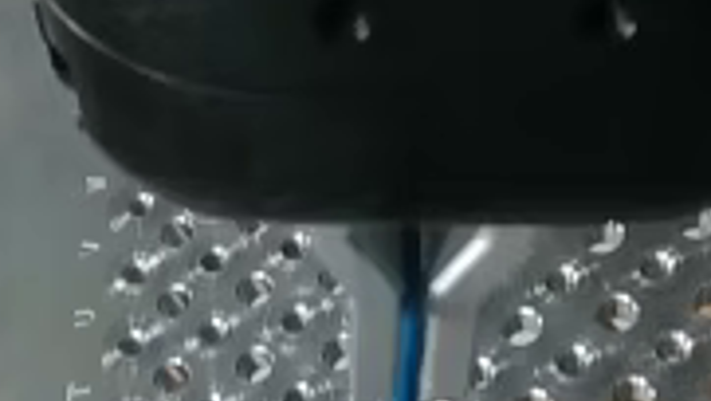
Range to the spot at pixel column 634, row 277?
0.260 m
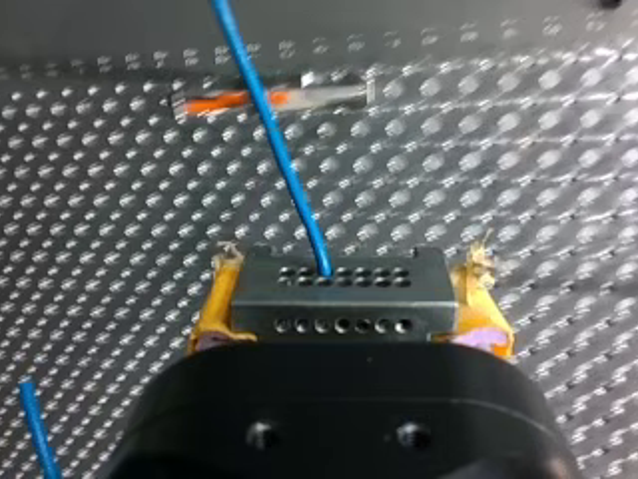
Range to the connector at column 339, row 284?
0.121 m
